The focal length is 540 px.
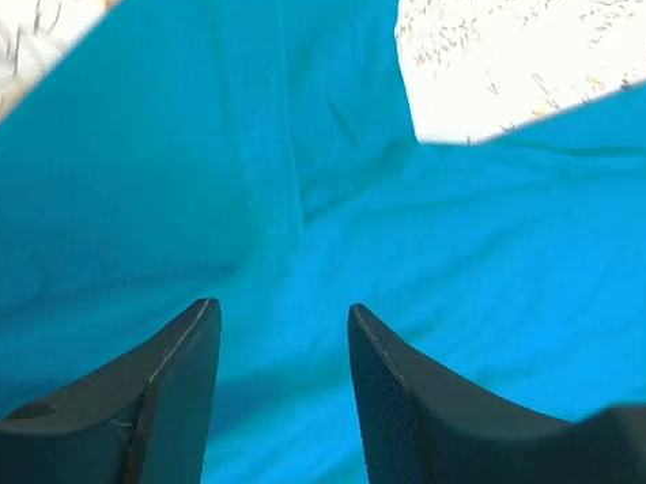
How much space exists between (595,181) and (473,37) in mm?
100

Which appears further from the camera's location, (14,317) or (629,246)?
(629,246)

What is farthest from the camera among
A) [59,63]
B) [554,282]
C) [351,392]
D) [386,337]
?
[554,282]

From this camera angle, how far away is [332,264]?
204 millimetres

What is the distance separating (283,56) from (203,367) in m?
0.099

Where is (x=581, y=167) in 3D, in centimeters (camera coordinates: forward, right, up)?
(24.3, 11.4, 3.3)

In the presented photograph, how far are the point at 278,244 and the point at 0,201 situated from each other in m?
0.088

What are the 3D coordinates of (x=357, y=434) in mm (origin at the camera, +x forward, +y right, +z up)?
(241, 15, -87)

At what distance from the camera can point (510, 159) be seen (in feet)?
0.727

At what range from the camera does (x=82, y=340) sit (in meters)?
0.167

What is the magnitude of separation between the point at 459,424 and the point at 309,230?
13.1cm

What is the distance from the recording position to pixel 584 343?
295 millimetres

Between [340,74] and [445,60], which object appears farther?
[445,60]

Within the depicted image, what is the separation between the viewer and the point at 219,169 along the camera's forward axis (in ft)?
0.550

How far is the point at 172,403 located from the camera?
0.292 feet

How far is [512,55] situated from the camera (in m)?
0.211

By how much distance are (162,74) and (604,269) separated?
23.8 cm

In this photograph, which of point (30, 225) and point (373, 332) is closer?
point (373, 332)

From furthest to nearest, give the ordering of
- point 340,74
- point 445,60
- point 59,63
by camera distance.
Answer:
point 445,60 > point 340,74 > point 59,63

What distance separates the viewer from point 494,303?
25.2cm

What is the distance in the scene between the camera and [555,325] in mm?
279

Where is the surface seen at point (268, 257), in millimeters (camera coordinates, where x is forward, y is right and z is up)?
(188, -19, -6)

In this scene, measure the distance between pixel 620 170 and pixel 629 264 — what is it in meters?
0.058
